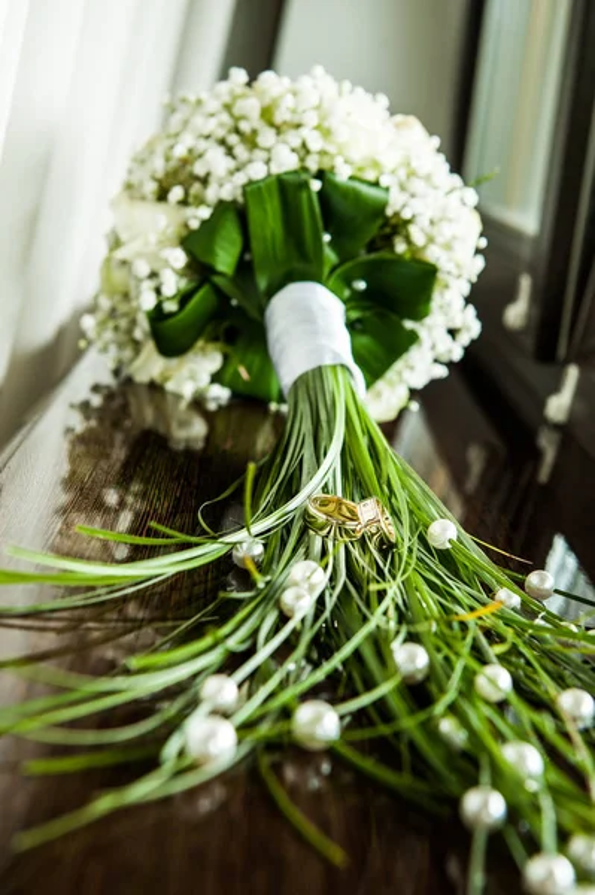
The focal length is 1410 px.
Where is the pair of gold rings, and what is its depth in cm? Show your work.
Location: (349, 519)
Edge pixels: (306, 510), (394, 528)
Size in pixels = sqrt((394 - 306)^2 + (528 - 510)^2) = 90 px
True size: about 3.4 cm
Depth = focal length * true size / size in pixels = 1410 * 3.4 / 90 = 53.3 cm
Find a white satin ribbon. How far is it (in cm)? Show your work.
Location: (307, 333)
Edge pixels: (284, 287), (360, 396)
Size in pixels = sqrt((360 - 284)^2 + (396 - 287)^2) = 133 px
True size: about 6.2 cm
Depth = focal length * true size / size in pixels = 1410 * 6.2 / 133 = 65.7 cm
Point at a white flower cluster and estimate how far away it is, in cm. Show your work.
Location: (257, 152)
Edge pixels: (114, 233), (474, 200)
Size in pixels = sqrt((474 - 114)^2 + (233 - 200)^2) = 362 px
True size: about 18.5 cm
Depth = focal length * true size / size in pixels = 1410 * 18.5 / 362 = 72.1 cm
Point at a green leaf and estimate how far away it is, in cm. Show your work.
Location: (284, 231)
Edge pixels: (281, 175), (287, 284)
Size in pixels = sqrt((287 - 281)^2 + (284 - 175)^2) = 109 px
True size: about 5.4 cm
Depth = focal length * true size / size in pixels = 1410 * 5.4 / 109 = 69.9 cm
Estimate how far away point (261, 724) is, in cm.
43.7
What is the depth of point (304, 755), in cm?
43.6
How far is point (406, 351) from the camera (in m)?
0.730
